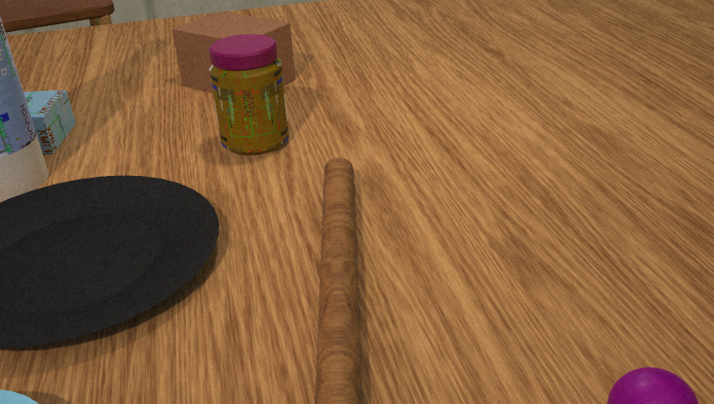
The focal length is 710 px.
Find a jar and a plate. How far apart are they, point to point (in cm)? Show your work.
Jar: at (248, 93), depth ≈ 62.2 cm
Plate: at (96, 254), depth ≈ 52.2 cm
Gap in the image plane ≈ 16.6 cm
Depth gap = 62.2 - 52.2 = 10.0 cm
Total distance = sqrt(gap in the image plane^2 + depth gap^2) = sqrt(16.6^2 + 10.0^2) = 19.4 cm
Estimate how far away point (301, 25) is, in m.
1.006
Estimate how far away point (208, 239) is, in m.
0.514
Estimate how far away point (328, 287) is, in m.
0.442
